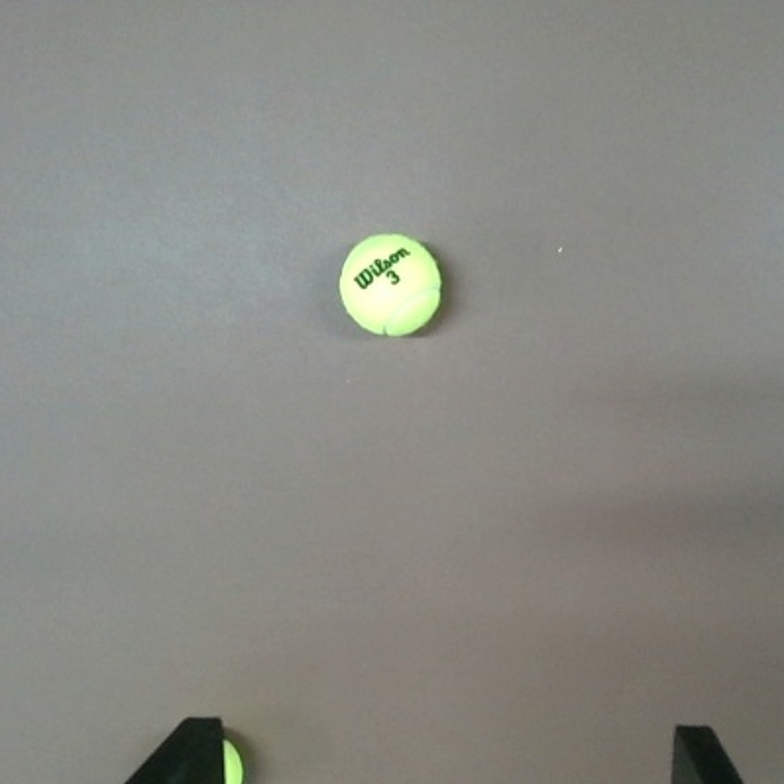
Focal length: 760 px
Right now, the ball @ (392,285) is 38.7 cm from the gripper tips.
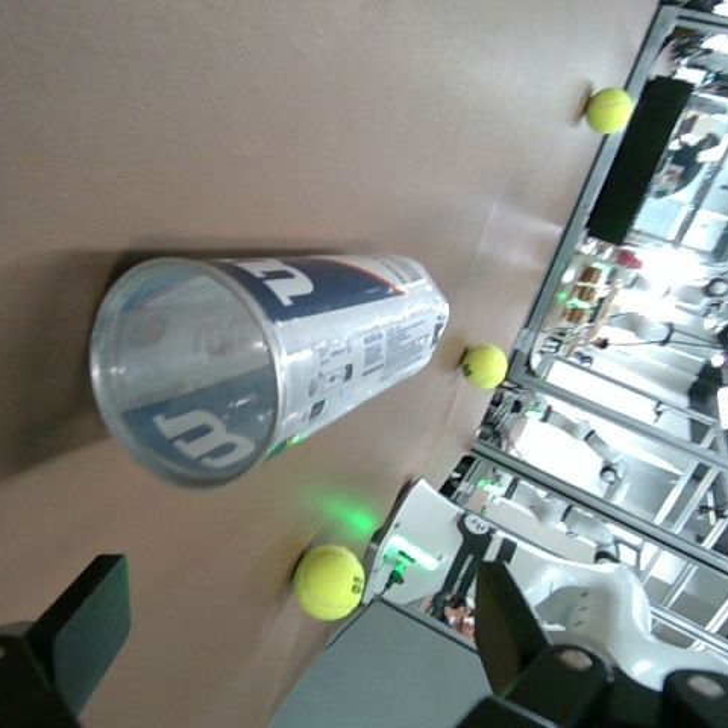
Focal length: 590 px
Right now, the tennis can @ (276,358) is 6.8 cm from the gripper tips.
